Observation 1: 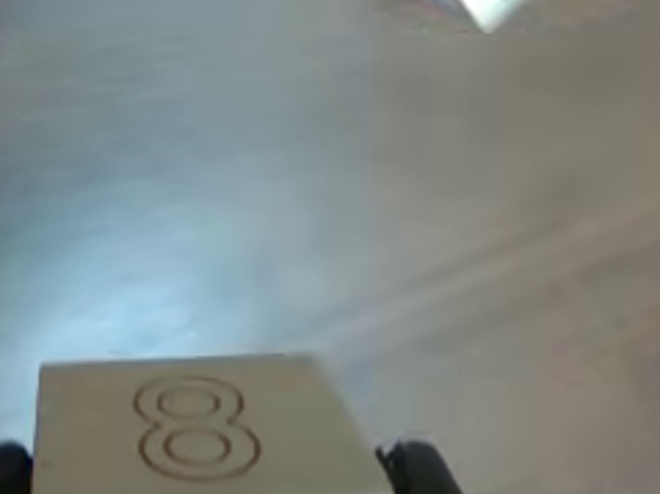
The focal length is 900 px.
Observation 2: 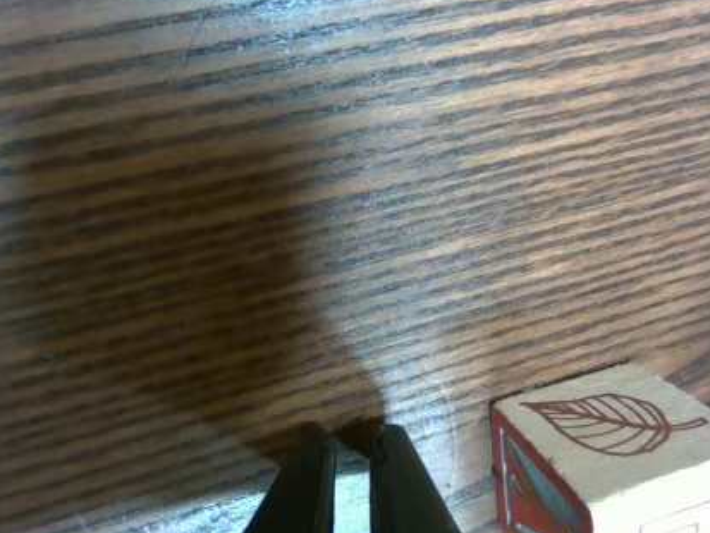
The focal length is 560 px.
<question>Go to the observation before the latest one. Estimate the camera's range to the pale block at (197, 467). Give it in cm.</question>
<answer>8.1 cm.</answer>
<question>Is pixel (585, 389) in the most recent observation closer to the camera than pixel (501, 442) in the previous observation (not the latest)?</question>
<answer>Yes.</answer>
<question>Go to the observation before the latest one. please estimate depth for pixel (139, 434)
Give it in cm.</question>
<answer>8.5 cm.</answer>
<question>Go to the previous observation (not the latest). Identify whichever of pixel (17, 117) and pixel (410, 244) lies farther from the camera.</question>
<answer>Pixel (410, 244).</answer>
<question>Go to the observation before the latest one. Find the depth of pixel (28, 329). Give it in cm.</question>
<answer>23.2 cm.</answer>
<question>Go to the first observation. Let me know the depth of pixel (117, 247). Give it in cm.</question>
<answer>23.0 cm.</answer>
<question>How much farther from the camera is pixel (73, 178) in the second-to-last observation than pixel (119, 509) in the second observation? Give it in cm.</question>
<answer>12.7 cm.</answer>
